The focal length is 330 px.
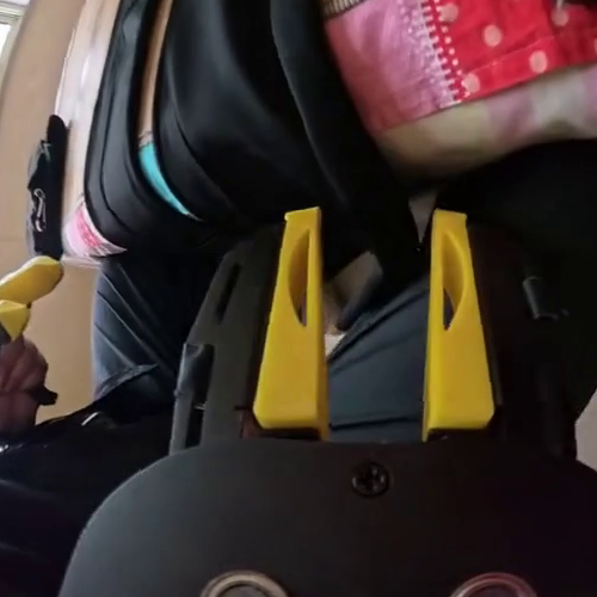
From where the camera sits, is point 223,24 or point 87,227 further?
point 87,227

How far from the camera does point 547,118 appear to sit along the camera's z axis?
113 millimetres

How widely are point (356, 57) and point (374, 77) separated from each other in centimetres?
1.4

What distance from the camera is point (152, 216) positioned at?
352 mm

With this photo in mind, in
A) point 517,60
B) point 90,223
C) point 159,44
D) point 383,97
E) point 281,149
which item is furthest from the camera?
point 90,223

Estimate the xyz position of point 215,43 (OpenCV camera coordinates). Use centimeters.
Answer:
(-6.6, -16.5, 18.3)

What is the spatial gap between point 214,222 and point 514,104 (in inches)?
10.65

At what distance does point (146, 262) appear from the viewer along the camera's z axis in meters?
0.59

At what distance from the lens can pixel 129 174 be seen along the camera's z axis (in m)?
0.32

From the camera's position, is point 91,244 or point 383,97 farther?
point 91,244

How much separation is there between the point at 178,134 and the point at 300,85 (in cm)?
14.2

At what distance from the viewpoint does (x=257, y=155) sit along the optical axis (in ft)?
0.70

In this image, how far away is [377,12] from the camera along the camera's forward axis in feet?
0.38

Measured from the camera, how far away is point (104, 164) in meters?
0.38

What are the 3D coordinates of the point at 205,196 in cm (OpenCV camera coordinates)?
(-8.0, -8.2, 27.1)

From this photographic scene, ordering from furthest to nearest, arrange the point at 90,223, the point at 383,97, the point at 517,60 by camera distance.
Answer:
the point at 90,223 → the point at 383,97 → the point at 517,60

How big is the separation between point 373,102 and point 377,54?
0.03 m

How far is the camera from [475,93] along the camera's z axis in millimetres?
115

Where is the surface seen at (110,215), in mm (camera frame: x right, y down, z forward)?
(-254, -96, 410)

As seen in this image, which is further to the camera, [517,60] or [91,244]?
[91,244]

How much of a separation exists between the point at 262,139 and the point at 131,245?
0.36m

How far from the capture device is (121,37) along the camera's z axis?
36.5 cm

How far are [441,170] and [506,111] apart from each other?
0.191 feet
